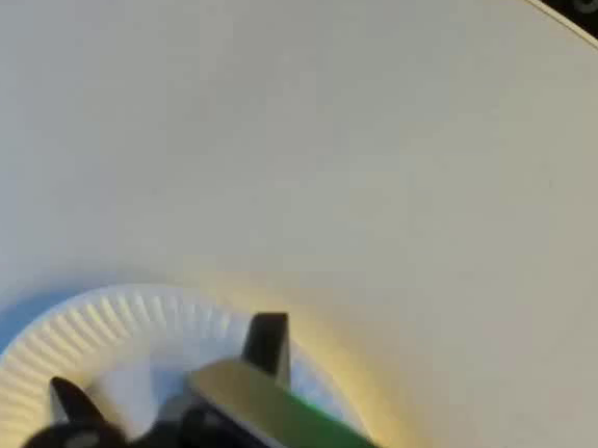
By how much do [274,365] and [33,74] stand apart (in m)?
0.29

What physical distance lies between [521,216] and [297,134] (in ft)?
0.35

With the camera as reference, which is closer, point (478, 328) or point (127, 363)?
point (478, 328)

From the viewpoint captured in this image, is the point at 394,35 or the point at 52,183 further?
the point at 52,183

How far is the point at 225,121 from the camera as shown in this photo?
355 millimetres

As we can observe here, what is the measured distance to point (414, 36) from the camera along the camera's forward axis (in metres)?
0.32

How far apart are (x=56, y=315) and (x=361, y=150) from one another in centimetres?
16.7

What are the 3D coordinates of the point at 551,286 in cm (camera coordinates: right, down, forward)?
(10.9, 2.7, 32.2)

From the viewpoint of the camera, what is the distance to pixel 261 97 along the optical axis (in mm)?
349

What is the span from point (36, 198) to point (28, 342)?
0.07 metres

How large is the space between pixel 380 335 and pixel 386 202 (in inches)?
2.43

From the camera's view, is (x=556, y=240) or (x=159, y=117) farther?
(x=159, y=117)

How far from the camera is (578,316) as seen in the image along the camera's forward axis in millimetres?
321

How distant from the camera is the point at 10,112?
389 millimetres

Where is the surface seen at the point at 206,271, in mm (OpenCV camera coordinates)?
(-44, 23, 369)

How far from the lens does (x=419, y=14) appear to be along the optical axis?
32.2cm

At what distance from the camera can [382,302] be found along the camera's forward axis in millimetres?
346

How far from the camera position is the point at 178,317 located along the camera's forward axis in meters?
0.36

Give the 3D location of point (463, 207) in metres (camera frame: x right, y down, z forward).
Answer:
(0.072, -0.007, 0.329)

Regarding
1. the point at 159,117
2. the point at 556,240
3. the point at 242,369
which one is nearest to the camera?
the point at 242,369

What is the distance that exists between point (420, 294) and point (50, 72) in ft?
0.68

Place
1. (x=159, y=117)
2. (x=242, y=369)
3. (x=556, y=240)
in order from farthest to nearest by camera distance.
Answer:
(x=159, y=117), (x=556, y=240), (x=242, y=369)

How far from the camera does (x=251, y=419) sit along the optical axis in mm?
108
